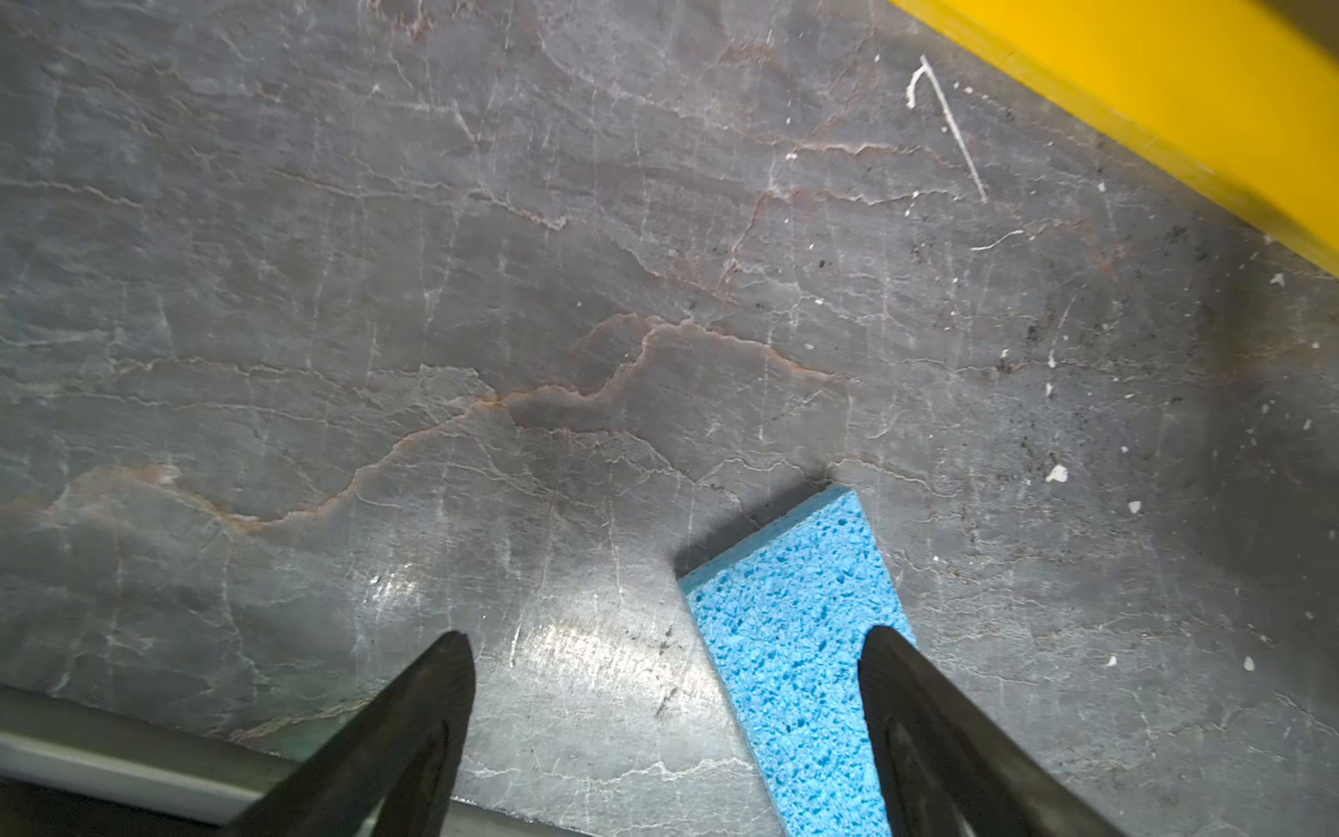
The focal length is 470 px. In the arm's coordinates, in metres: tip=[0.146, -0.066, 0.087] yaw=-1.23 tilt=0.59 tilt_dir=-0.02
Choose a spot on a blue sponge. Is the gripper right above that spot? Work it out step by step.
Blue sponge: at (788, 600)
Where the gripper would land: (612, 562)
Gap right in the image ≈ 0.063 m
Gap up in the image ≈ -0.013 m
Image right, in the arm's axes = (cos(yaw), sin(yaw)) = (cos(-1.23), sin(-1.23)) = (0.334, -0.942)
Image up, in the arm's axes = (-sin(yaw), cos(yaw)) = (0.942, 0.334)
Move = gap right × image right + gap up × image up = 0.063 × (0.334, -0.942) + (-0.013) × (0.942, 0.334) = (0.009, -0.064) m
Goal = tip + move = (0.146, -0.066) + (0.009, -0.064) = (0.155, -0.130) m
Length of the move = √(0.009² + (-0.064)²) = 0.065 m
Lined up (within 0.02 m)? 0.065 ≥ 0.02, so no
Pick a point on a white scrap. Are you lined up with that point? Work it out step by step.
White scrap: at (923, 71)
Where the gripper would land: (612, 562)
Gap right in the image ≈ 0.143 m
Gap up in the image ≈ 0.202 m
Image right, in the arm's axes = (cos(yaw), sin(yaw)) = (cos(-1.23), sin(-1.23)) = (0.334, -0.942)
Image up, in the arm's axes = (-sin(yaw), cos(yaw)) = (0.942, 0.334)
Move = gap right × image right + gap up × image up = 0.143 × (0.334, -0.942) + 0.202 × (0.942, 0.334) = (0.238, -0.067) m
Goal = tip + move = (0.146, -0.066) + (0.238, -0.067) = (0.384, -0.133) m
Length of the move = √(0.238² + (-0.067)²) = 0.247 m
Lined up (within 0.02 m)? 0.247 ≥ 0.02, so no
